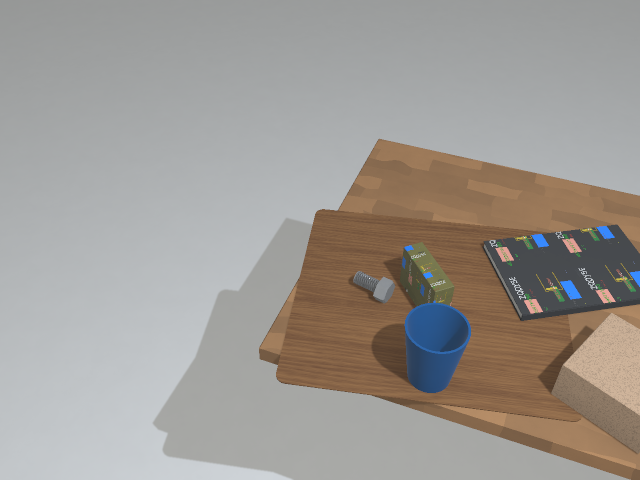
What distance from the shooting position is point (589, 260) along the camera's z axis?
1.004 meters

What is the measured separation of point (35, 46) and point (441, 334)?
280.7 centimetres

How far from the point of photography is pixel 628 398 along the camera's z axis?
2.524 feet

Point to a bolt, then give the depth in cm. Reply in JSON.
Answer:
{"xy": [376, 286], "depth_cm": 94.1}

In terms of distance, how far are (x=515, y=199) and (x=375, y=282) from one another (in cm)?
33.2

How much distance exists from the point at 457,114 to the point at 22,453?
191.3cm

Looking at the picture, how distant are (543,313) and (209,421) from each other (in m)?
0.968

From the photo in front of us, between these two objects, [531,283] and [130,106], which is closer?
[531,283]

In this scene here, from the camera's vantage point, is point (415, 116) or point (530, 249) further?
point (415, 116)

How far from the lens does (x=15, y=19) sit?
3.251 m

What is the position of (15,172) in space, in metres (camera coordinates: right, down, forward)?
(-1.064, -0.236, 2.358)

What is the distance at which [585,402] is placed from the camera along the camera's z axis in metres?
0.807

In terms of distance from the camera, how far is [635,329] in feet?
2.769

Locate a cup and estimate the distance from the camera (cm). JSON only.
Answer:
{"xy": [438, 336], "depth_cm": 85.6}

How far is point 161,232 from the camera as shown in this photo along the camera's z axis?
213.2 centimetres

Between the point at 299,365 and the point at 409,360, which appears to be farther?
the point at 299,365

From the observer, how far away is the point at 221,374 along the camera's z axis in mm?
1733

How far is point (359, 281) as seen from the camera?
963 mm

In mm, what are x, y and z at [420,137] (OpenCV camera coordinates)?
(377, -384, 2529)
